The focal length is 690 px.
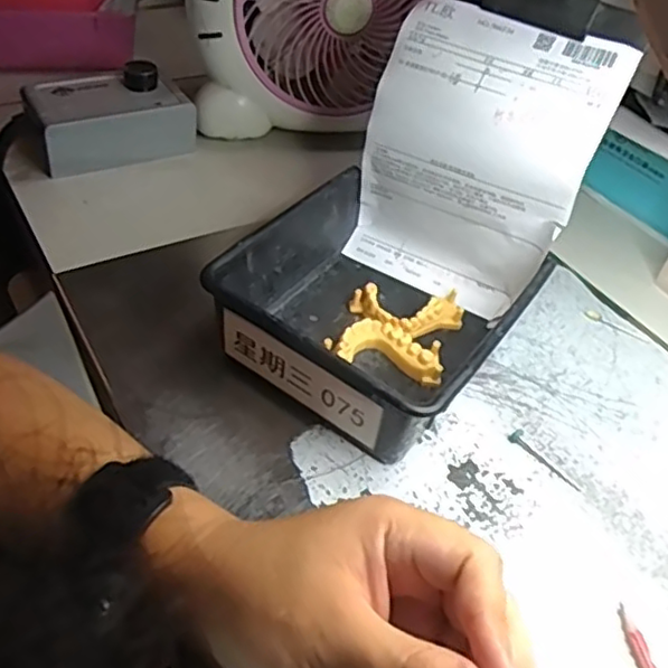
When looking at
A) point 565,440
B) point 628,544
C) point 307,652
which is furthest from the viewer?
point 565,440

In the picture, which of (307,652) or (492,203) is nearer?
(307,652)

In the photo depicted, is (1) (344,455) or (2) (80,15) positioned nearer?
(1) (344,455)

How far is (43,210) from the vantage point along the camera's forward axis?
22.57 inches

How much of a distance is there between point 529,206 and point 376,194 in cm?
11.8

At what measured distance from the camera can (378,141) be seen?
48.5cm

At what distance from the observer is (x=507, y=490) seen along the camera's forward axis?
40.8cm

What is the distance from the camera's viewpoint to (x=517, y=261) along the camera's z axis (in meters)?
0.481

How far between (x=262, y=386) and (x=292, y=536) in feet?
0.566

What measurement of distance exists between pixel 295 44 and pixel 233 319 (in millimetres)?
315

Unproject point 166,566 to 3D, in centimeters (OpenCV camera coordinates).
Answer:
(-6.6, 9.1, 27.8)

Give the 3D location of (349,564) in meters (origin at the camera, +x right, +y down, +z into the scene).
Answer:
(0.005, 0.084, 0.261)

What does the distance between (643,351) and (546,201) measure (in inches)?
5.87

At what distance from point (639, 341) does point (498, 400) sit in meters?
0.140

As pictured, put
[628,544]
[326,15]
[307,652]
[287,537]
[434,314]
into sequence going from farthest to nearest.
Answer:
[326,15], [434,314], [628,544], [287,537], [307,652]

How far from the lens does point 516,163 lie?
0.439 meters

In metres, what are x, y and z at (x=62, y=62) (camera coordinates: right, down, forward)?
(-0.279, -0.279, 0.686)

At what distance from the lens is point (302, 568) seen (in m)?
0.259

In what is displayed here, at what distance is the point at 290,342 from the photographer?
38.3 cm

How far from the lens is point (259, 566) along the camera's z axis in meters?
0.267

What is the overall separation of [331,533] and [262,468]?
13.2 cm

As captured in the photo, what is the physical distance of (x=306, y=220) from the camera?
0.477m

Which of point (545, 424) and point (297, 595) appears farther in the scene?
point (545, 424)
